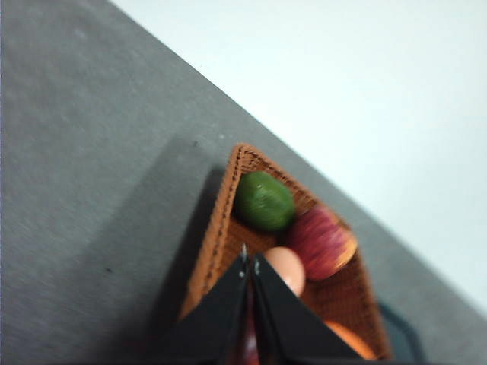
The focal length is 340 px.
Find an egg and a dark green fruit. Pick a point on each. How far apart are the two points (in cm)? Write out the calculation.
Egg: at (283, 258), depth ≈ 31.9 cm
Dark green fruit: at (264, 204), depth ≈ 36.3 cm
Gap across the image ≈ 5.0 cm
Depth gap = 36.3 - 31.9 = 4.4 cm
Total distance = sqrt(gap across the image^2 + depth gap^2) = sqrt(5.0^2 + 4.4^2) = 6.7 cm
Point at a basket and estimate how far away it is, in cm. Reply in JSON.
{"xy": [342, 298], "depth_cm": 36.6}
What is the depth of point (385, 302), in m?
0.532
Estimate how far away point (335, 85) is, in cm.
70.1
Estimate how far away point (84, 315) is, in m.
0.213
